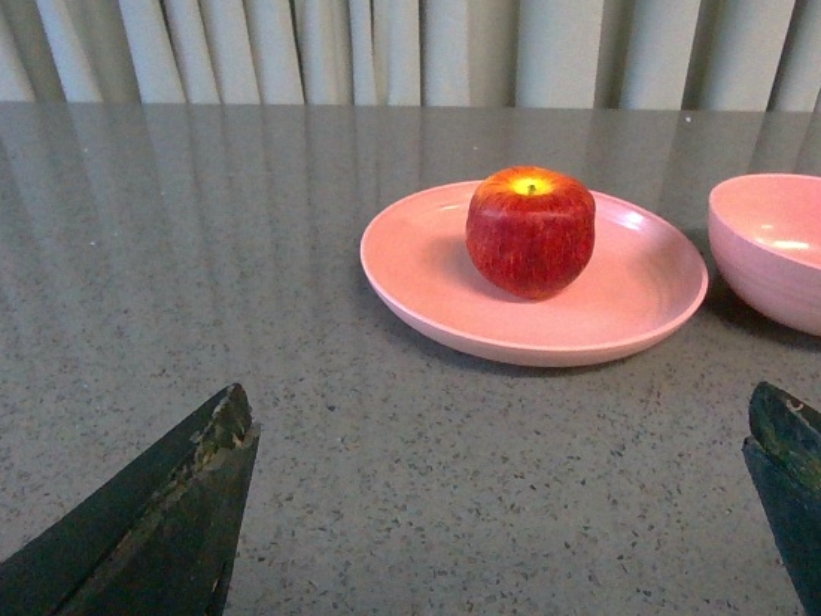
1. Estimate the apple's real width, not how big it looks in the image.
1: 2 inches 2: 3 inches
2
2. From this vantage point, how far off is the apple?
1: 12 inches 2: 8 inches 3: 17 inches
1
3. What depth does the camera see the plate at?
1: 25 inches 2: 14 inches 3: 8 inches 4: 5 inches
2
